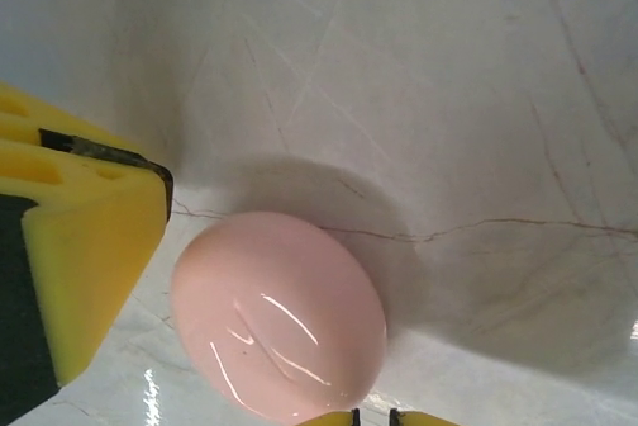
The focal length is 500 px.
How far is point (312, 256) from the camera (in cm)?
9.6
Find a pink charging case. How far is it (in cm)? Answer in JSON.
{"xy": [280, 315], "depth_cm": 9.4}
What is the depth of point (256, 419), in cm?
14.4
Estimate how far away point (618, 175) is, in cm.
7.9
